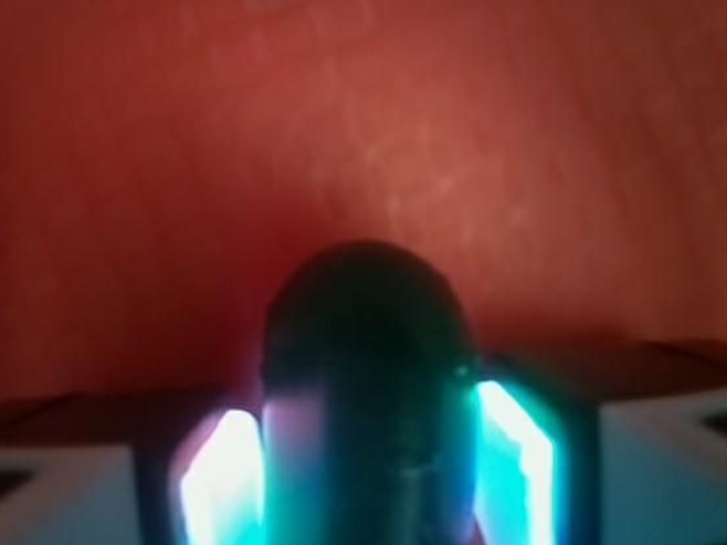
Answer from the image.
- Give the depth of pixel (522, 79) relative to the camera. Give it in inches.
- Estimated at 2.5 inches.
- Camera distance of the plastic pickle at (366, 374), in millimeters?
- 58 millimeters or so.
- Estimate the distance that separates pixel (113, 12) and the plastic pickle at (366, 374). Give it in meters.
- It comes to 0.067 meters.
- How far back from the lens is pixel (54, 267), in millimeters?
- 66 millimeters.
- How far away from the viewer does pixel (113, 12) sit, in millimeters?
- Around 63 millimeters.
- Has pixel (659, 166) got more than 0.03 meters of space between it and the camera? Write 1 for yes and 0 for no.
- 1
